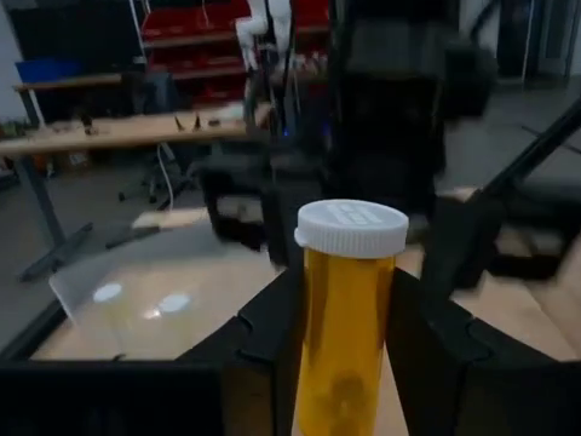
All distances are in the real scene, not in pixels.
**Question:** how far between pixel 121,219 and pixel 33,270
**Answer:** 67.5 cm

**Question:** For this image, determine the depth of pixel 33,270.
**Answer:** 238.2 cm

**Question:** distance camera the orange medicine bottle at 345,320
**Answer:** 9.3 cm

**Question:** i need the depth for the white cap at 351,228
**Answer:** 8.6 cm

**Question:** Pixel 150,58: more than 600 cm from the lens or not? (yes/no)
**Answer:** no

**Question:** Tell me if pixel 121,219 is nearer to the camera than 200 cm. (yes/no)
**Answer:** no

